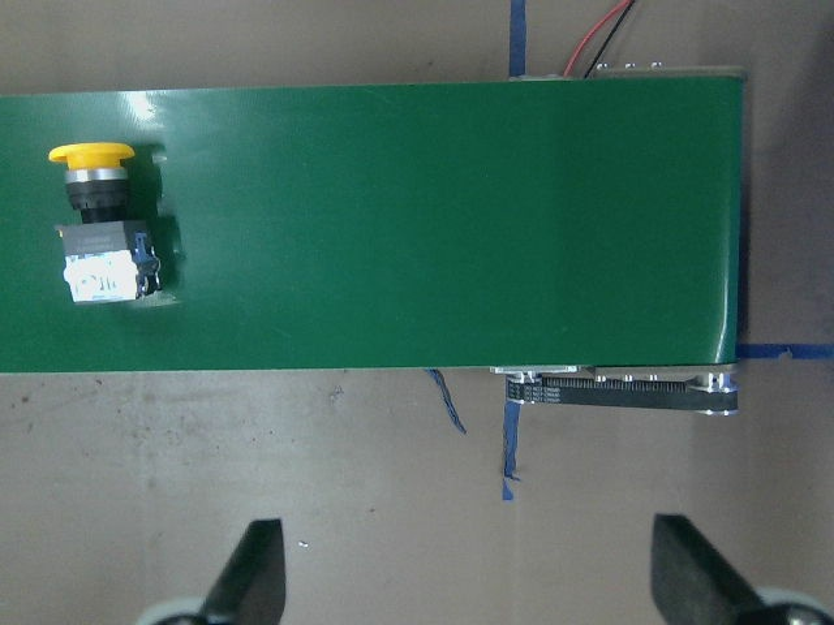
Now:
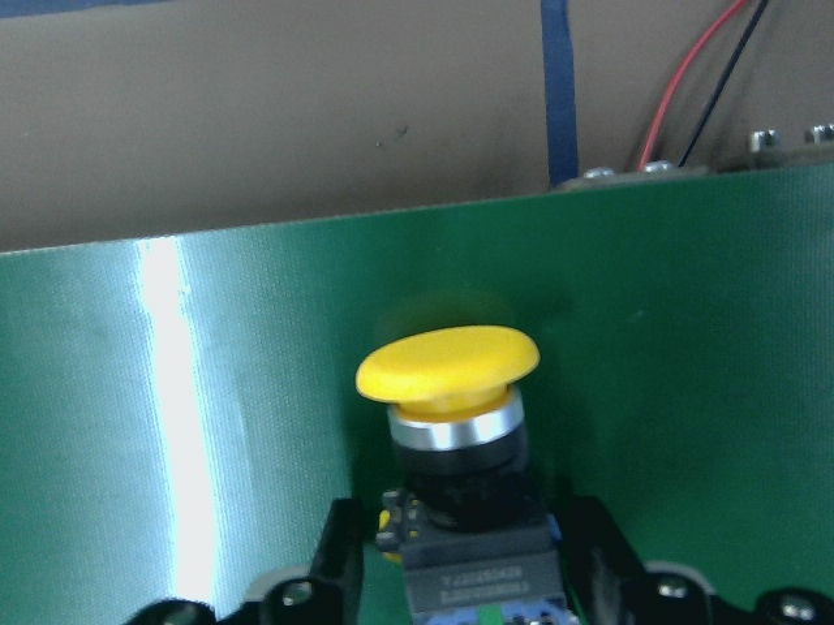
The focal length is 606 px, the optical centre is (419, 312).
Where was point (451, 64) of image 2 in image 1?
[459, 27]
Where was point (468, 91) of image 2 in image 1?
[467, 43]
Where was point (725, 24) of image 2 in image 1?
[611, 15]
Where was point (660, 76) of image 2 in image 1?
[574, 42]
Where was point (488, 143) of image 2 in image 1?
[476, 73]
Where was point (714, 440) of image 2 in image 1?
[573, 207]
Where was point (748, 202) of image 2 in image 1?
[592, 91]
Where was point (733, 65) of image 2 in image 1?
[612, 37]
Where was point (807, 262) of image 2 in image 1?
[619, 122]
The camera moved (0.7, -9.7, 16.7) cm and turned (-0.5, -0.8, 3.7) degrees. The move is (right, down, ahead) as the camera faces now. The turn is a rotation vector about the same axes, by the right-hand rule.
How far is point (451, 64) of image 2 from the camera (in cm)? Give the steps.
Match in image 1: (459, 27)
Lens distortion: small
Without the rotation = (459, 27) rotated by (0.5, 0.8, -3.7) degrees = (449, 18)
Parallax in y = 18 - 64 = -46 px
Pixels from centre = 18 - 312 = -294 px
Depth = (focal length × move down - pixels from centre × move ahead) / parallax = (606 × (-9.7) - (-294) × 16.7) / (-46) = (-5878.2 - (-4909.8)) / (-46) = -968.4 / (-46) = 21.1 cm
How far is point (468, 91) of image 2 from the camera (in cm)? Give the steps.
Match in image 1: (467, 43)
Lens distortion: small
Without the rotation = (467, 43) rotated by (0.5, 0.8, -3.7) degrees = (458, 34)
Parallax in y = 34 - 91 = -57 px
Pixels from centre = 34 - 312 = -278 px
Depth = (focal length × move down - pixels from centre × move ahead) / parallax = (606 × (-9.7) - (-278) × 16.7) / (-57) = (-5878.2 - (-4642.6)) / (-57) = -1235.6 / (-57) = 21.7 cm
